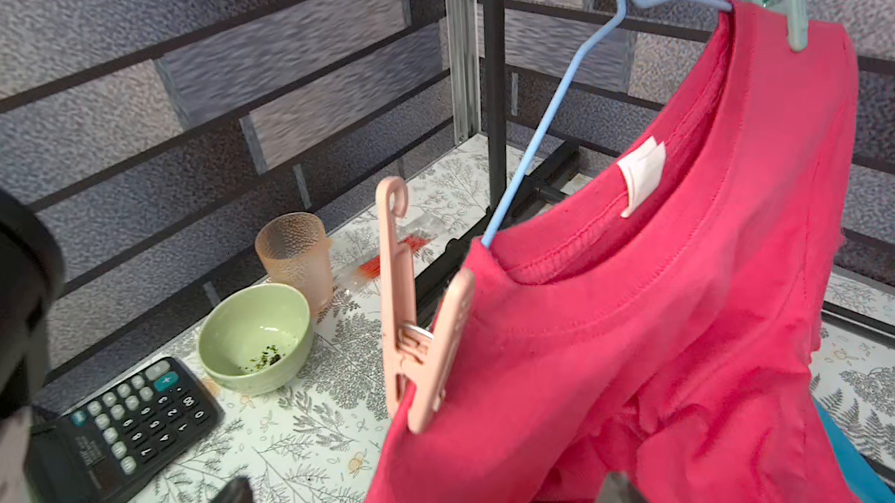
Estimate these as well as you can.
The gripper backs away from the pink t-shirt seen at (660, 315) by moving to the left.
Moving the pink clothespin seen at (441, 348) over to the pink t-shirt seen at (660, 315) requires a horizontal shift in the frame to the right.
